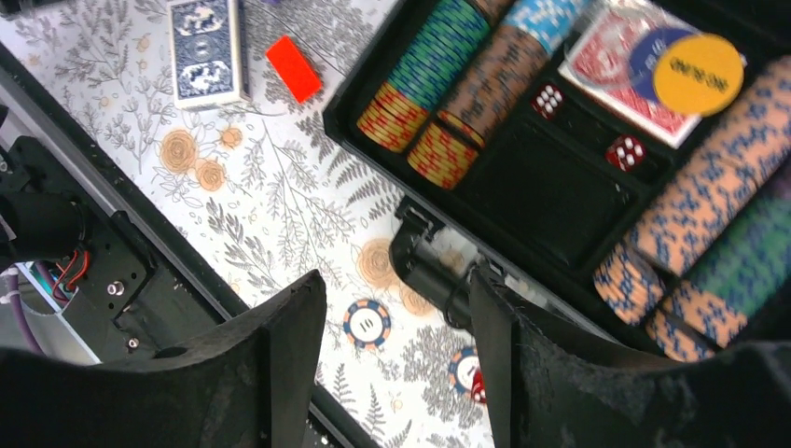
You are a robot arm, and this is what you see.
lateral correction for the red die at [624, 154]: 15.0 centimetres to the right
